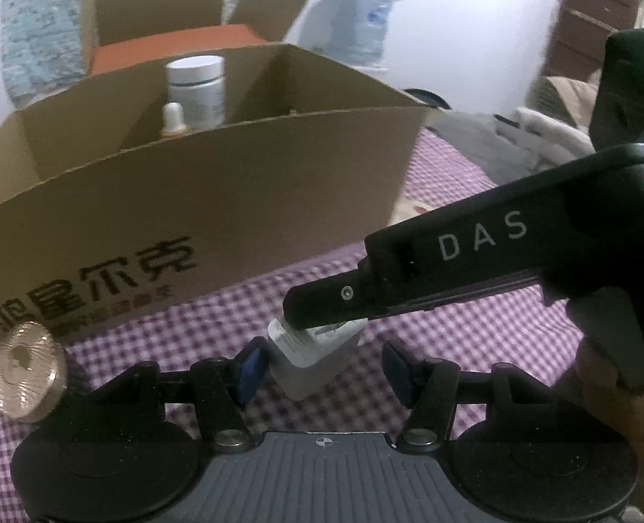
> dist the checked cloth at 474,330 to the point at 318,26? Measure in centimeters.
153.8
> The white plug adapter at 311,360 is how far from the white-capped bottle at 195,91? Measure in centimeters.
24.3
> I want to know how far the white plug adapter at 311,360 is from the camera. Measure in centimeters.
11.9
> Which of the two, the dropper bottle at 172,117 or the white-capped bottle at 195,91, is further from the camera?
white-capped bottle
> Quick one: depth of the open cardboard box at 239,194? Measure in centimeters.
15.4
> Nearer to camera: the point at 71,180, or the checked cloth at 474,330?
point at 71,180
